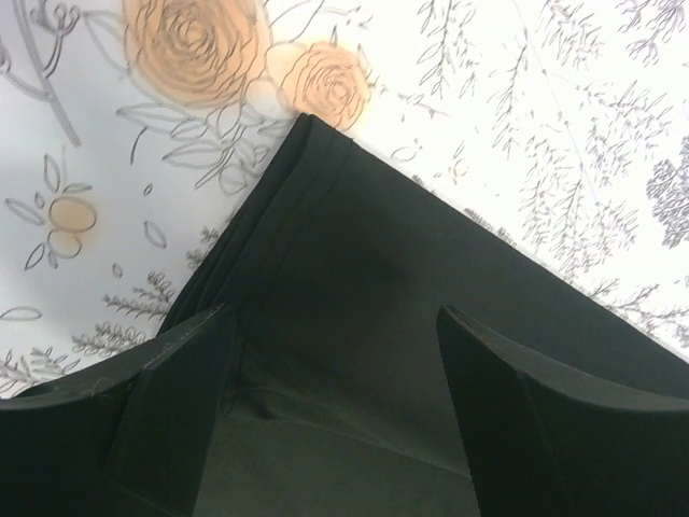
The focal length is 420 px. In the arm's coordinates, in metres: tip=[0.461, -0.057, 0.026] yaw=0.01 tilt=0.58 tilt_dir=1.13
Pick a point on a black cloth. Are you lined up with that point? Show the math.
Black cloth: at (338, 263)
Spot straight below the gripper: (325, 302)
Gap right in the image ≈ 0.005 m
Gap up in the image ≈ 0.015 m
Image right, in the arm's axes = (cos(yaw), sin(yaw)) = (cos(0.01), sin(0.01)) = (1.000, 0.010)
Image up, in the arm's axes = (-sin(yaw), cos(yaw)) = (-0.010, 1.000)
Move = gap right × image right + gap up × image up = 0.005 × (1.000, 0.010) + 0.015 × (-0.010, 1.000) = (0.005, 0.015) m
Goal = tip + move = (0.461, -0.057) + (0.005, 0.015) = (0.466, -0.042) m
Length of the move = √(0.005² + 0.015²) = 0.016 m
Lined up (within 0.02 m)? 0.016 < 0.02, so yes
